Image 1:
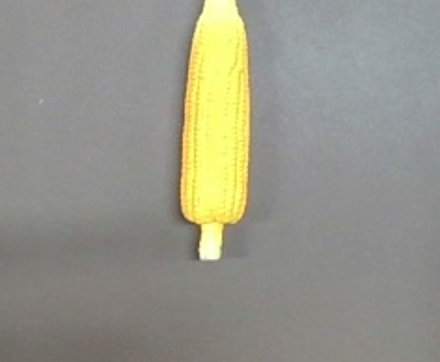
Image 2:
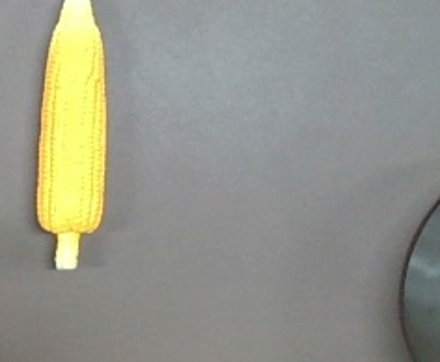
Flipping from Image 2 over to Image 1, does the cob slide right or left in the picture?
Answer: Right.
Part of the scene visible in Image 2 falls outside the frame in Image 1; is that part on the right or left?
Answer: Right.
